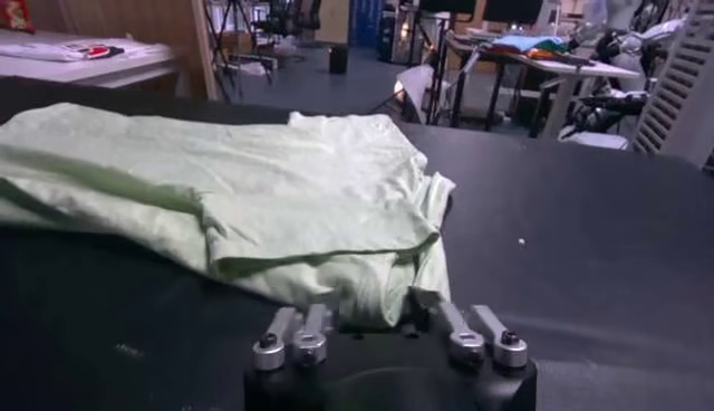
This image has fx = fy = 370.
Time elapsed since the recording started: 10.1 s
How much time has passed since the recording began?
10.1 s
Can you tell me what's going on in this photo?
A gripper is at the edge of a crumpled pale green piece of fabric on a dark table, with a cluttered workroom behind it.
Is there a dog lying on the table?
No, there is no dog on the table.
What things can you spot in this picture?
Pale green cloth, black table, metal gripper fingers, cluttered desks, tripod
So is the point at (428,139) further from the camera than 100 cm, would you say?
No.
Guess how far the point at (49,368) is from the lens. Round it.
20 cm.
Which is farther away in this picture, the shirt @ (279,190) or the point at (616,44)?
The point at (616,44).
